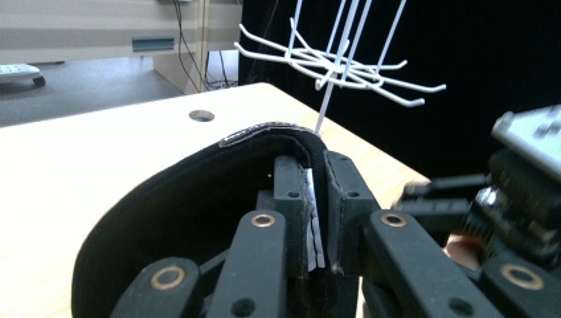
**In terms of distance from the camera, does pixel (23,151) exceed pixel (162,41)? Write 1 for yes and 0 for no.**
0

**Depth to pixel (507,249), please.**
Approximately 16 cm

**Pick the farther one: pixel (69,54) or pixel (143,85).**
Pixel (143,85)

